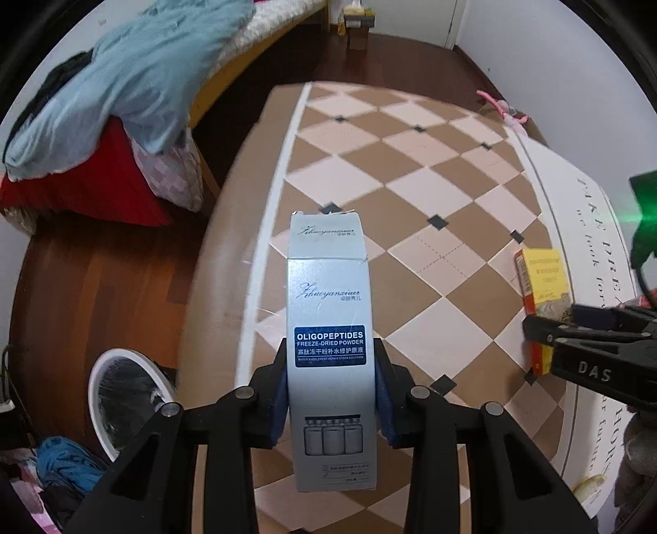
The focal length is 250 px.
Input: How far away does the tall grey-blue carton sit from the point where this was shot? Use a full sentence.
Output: The tall grey-blue carton has a depth from the camera of 9.3 cm.
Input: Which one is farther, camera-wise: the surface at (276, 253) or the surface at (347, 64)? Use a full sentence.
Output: Of the surface at (276, 253) and the surface at (347, 64), the more remote from the camera is the surface at (347, 64).
